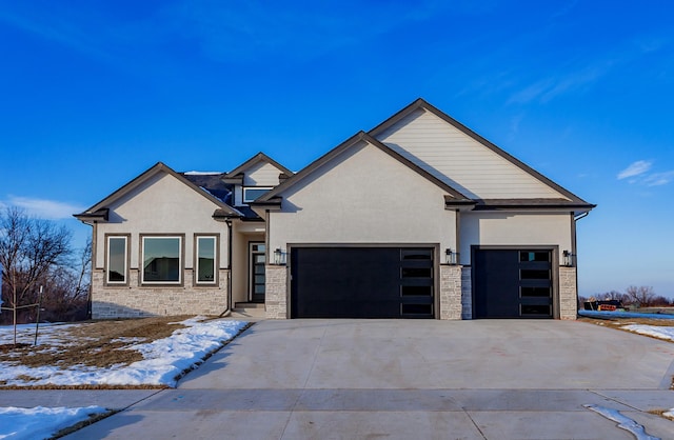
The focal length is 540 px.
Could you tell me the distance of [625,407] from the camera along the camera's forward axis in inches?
279

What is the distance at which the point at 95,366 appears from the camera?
9.70m

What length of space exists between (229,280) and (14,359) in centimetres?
804

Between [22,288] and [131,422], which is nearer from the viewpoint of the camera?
[131,422]

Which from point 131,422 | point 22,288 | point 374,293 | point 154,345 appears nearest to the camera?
point 131,422

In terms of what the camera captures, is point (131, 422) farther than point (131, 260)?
No

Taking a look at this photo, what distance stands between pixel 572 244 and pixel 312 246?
812 cm

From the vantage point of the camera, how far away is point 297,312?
1628 centimetres

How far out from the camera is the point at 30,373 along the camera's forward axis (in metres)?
9.16

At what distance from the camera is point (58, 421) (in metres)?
6.27

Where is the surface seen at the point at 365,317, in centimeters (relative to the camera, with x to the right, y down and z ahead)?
(87, 292, 1616)

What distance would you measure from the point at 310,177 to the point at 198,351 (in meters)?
7.19

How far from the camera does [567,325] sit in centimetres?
1508

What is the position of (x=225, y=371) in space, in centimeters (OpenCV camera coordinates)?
(-199, 270, 962)

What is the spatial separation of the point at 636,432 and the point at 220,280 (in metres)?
14.1

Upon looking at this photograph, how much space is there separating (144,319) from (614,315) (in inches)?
645

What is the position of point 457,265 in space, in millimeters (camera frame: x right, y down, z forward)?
(3627, 1378, 16188)

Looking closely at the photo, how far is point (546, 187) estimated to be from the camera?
17.5 m

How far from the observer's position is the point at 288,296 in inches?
638

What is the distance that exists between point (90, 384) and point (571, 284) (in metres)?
13.9

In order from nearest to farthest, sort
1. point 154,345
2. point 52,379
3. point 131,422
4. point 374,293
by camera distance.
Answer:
1. point 131,422
2. point 52,379
3. point 154,345
4. point 374,293

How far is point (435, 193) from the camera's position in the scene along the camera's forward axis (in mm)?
16422
